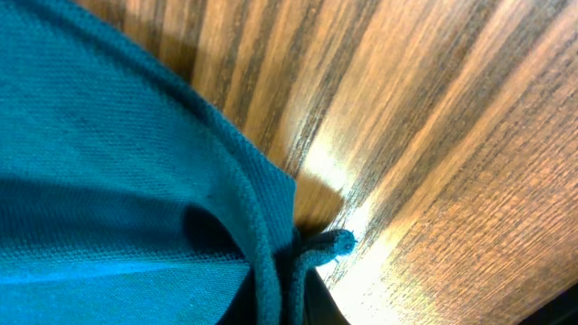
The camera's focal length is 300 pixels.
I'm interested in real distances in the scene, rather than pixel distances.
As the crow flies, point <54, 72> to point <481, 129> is 10.1 cm.
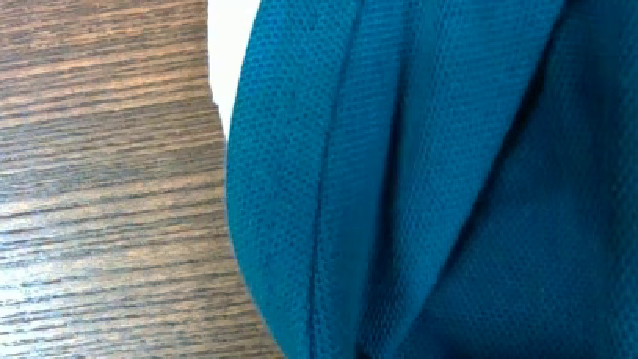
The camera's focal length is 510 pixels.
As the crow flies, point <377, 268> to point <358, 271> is 0.6 cm.
